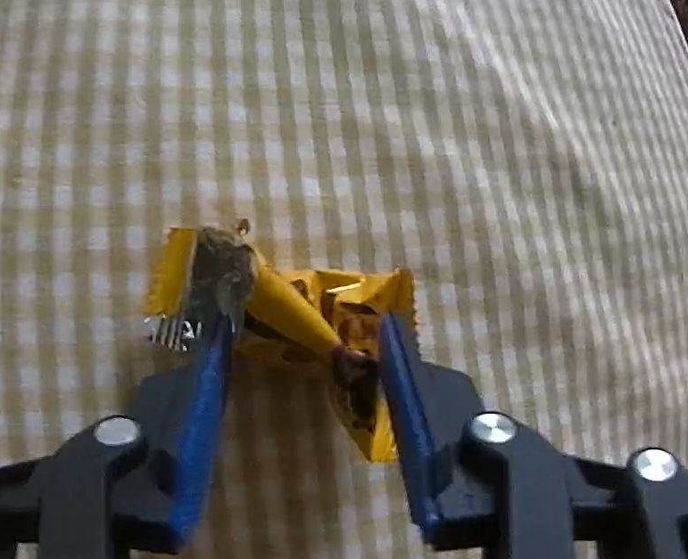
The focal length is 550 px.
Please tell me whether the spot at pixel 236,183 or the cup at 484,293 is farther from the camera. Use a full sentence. The camera can't see the cup from here.
Check whether the camera can see a yellow wrapper. True or false? true
